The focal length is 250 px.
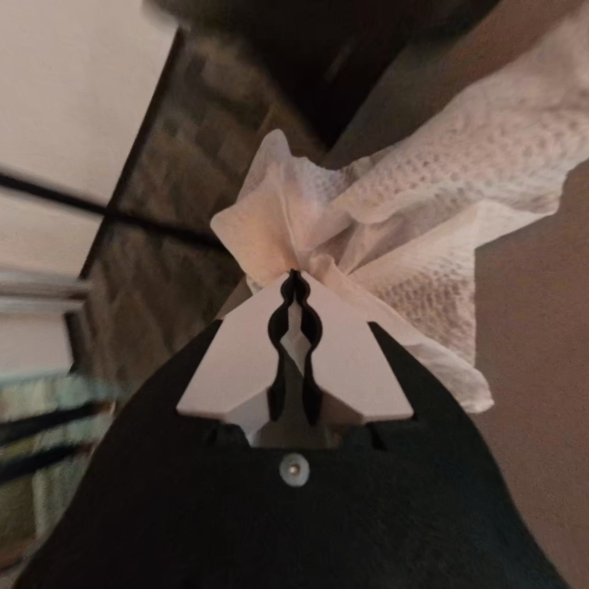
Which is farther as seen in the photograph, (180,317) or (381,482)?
(180,317)

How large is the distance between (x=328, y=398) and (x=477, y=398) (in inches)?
2.90

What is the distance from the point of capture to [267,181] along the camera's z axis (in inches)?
6.32

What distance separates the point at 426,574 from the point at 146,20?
2.537 metres

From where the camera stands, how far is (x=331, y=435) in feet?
0.446

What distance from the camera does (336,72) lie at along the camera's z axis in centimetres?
15.5

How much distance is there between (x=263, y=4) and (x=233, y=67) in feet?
5.750

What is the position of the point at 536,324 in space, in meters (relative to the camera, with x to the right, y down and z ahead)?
(0.090, 0.011, 0.094)

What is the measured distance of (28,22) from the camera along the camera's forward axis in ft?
4.459

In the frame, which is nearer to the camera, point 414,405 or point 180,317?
point 414,405

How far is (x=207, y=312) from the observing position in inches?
52.21

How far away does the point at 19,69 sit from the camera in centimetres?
144.2

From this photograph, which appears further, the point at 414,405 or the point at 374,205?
the point at 374,205

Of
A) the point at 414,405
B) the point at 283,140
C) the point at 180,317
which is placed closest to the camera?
the point at 414,405

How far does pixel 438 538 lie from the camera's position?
0.136 feet

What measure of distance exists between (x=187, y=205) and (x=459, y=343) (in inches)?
67.38

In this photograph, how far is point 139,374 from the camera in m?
1.667

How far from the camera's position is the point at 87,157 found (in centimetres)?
187.5

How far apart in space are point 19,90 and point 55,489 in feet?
10.586

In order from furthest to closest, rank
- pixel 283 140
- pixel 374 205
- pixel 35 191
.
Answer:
pixel 35 191
pixel 283 140
pixel 374 205

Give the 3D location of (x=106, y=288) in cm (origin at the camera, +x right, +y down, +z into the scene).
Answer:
(-158.8, -5.5, 213.3)

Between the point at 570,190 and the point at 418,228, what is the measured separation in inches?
2.01

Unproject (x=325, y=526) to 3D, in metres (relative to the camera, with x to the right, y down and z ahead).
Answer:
(0.005, 0.039, 0.043)
